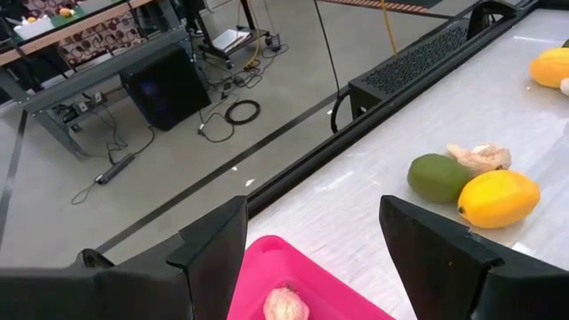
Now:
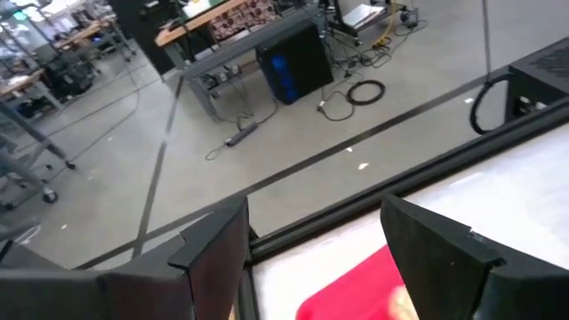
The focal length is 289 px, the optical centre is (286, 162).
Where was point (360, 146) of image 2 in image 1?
[244, 164]
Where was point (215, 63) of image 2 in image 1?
[70, 92]
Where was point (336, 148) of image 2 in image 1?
[222, 169]
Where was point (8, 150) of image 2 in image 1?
out of view
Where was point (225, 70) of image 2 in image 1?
[85, 99]
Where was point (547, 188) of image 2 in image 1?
[364, 179]
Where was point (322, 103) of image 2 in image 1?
[202, 126]
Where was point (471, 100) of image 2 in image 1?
[331, 111]
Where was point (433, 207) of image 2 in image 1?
[288, 210]
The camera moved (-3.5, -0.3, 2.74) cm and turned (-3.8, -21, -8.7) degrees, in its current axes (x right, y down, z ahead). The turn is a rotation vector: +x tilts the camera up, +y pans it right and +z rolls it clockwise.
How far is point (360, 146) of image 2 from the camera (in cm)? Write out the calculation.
Match in image 1: (244, 164)
Lens distortion: small
Without the rotation = (244, 164) rotated by (3.8, 21, 8.7) degrees = (353, 146)
Disparity in x = 353 - 360 = -7 px, too small to triangulate
Estimated depth: about 166.2 cm
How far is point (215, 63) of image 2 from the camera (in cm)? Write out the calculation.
Match in image 1: (70, 92)
Lens distortion: small
Without the rotation = (70, 92) rotated by (3.8, 21, 8.7) degrees = (213, 65)
Disparity in x = 213 - 215 = -2 px, too small to triangulate
Estimated depth: about 235.6 cm
